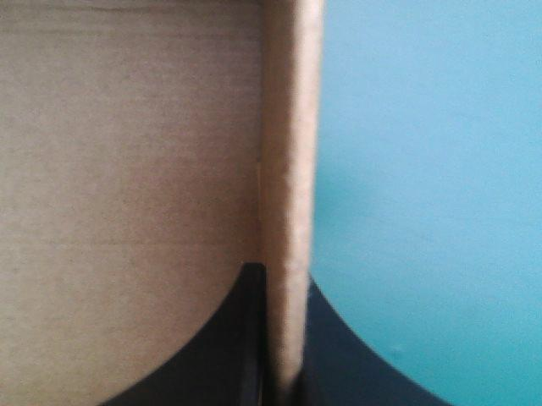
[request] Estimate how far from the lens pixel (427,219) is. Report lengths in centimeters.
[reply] ~17.4cm
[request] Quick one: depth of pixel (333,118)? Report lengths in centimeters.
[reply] ~16.3cm
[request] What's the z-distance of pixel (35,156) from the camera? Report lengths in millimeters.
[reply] ~147mm
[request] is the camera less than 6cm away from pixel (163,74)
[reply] No
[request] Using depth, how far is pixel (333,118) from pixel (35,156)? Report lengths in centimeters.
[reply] ~10.8cm
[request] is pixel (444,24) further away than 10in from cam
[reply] No
